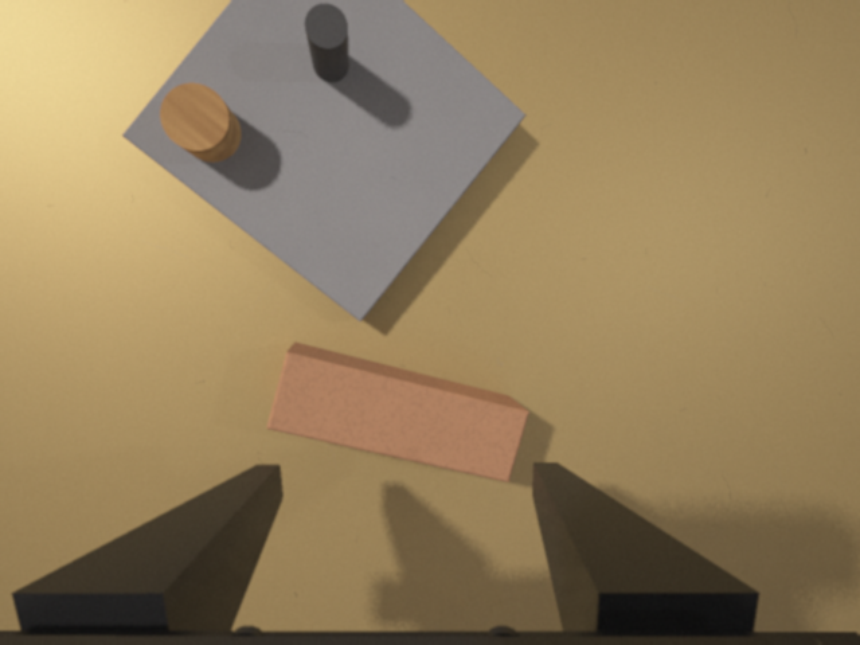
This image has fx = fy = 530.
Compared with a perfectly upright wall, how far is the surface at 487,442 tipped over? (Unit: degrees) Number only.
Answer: 90
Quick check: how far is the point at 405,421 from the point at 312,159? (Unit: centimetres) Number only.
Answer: 8
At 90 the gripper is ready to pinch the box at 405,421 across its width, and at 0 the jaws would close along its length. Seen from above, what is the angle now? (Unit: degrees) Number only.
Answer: 17
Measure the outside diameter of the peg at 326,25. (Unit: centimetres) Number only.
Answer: 1
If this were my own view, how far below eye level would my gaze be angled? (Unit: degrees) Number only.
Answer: 80
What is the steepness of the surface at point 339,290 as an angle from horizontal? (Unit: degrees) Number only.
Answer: 0
